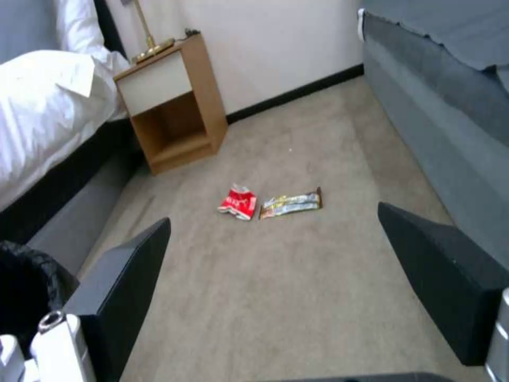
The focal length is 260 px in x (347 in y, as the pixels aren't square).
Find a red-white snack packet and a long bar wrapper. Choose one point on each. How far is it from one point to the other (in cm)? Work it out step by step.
Red-white snack packet: at (239, 203), depth: about 95.0 cm
Long bar wrapper: at (280, 206), depth: about 86.9 cm
Offset across the image: about 13.9 cm
Depth offset = 95.0 - 86.9 = 8.1 cm
Distance = sqrt(offset across the image^2 + depth offset^2) = sqrt(13.9^2 + 8.1^2) = 16.1 cm
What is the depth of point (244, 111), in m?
1.615
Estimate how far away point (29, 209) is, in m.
0.911
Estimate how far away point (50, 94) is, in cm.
100.4
